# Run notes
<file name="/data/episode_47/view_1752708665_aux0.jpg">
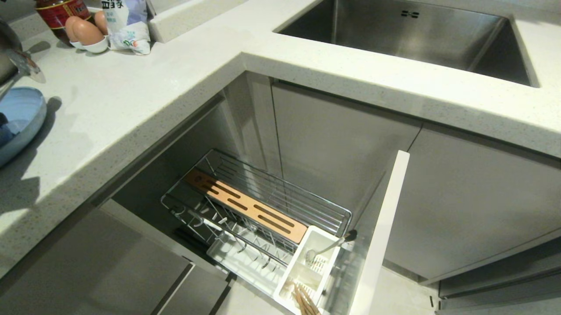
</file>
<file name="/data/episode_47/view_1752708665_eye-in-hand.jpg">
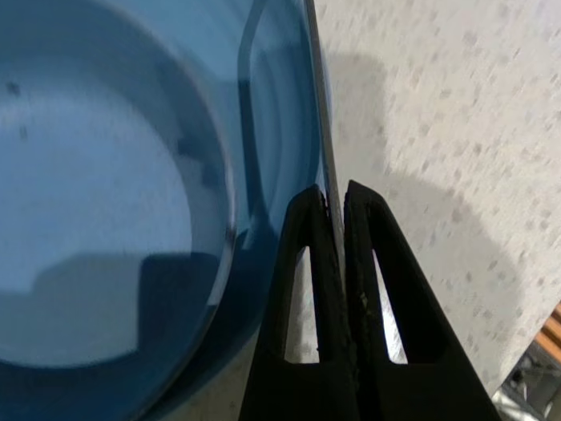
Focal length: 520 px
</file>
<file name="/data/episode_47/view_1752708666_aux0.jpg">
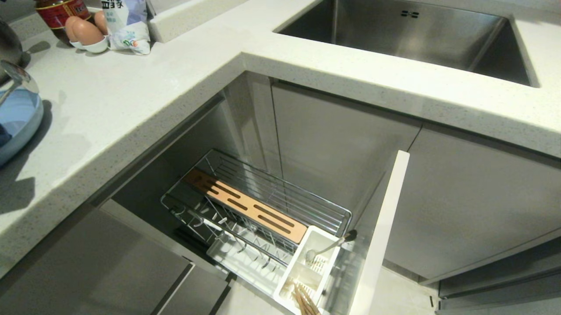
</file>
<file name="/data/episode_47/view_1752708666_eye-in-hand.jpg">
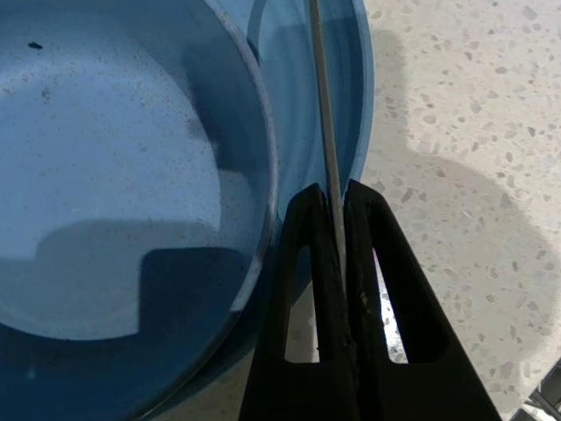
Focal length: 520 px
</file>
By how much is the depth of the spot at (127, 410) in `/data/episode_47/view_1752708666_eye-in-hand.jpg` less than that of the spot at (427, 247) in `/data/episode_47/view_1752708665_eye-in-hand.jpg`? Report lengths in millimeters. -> 46 millimeters
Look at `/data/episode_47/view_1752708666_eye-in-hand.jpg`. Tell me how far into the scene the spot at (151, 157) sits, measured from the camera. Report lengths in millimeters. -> 165 millimeters
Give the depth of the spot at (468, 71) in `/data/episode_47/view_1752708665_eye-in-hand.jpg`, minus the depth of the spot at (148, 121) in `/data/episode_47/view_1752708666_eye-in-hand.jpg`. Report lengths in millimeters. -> 26 millimeters
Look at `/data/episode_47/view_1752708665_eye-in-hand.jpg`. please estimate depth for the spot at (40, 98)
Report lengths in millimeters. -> 172 millimeters
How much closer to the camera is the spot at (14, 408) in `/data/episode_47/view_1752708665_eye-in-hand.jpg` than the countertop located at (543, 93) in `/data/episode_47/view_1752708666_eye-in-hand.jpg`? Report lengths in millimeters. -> 25 millimeters
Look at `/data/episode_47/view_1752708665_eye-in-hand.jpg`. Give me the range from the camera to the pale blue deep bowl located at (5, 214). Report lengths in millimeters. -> 168 millimeters
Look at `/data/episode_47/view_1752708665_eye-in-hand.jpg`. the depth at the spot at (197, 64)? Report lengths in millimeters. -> 174 millimeters
